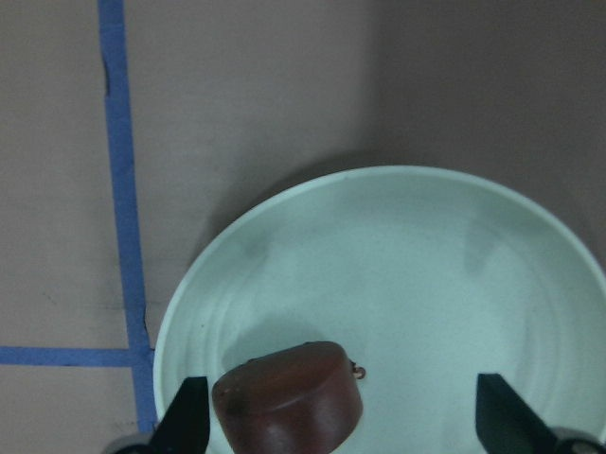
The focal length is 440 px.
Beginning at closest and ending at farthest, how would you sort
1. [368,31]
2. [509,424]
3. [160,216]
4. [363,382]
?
[509,424], [368,31], [160,216], [363,382]

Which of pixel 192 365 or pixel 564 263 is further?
pixel 192 365

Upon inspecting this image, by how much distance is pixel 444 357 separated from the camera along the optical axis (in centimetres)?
20.9

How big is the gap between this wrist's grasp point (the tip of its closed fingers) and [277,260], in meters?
0.060

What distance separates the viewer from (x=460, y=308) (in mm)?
202

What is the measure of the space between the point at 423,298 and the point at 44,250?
17.3 cm

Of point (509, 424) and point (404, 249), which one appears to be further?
point (404, 249)

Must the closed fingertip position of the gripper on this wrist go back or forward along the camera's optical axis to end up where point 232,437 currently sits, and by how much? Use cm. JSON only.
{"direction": "forward", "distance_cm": 2.0}

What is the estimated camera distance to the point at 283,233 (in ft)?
0.608

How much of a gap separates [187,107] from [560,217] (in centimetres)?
16.7

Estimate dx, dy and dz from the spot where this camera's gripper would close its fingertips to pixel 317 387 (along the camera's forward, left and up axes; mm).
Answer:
(18, 8, -7)

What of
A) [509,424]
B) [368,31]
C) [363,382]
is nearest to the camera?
[509,424]

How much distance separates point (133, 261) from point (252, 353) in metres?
0.069

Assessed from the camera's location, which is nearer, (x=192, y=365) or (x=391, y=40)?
(x=391, y=40)

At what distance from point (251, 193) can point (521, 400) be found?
125 millimetres

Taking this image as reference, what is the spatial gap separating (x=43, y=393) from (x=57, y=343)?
0.031 meters

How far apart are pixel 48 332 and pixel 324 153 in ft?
0.510

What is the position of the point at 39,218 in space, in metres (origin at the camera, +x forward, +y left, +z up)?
(0.193, 0.118, 0.004)

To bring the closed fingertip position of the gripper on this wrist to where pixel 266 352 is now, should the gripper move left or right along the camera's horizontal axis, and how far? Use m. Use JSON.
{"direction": "left", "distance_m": 0.031}

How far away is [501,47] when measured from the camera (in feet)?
0.568

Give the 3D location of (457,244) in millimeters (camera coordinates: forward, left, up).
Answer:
(192, -66, -8)

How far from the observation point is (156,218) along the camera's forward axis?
0.192 metres

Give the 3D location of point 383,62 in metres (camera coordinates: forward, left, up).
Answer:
(0.175, -0.030, 0.065)

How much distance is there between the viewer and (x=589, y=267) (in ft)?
0.563

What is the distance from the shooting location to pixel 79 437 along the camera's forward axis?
22.5 cm

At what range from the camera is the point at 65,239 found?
19.5 cm

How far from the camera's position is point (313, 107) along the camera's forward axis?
17.9cm
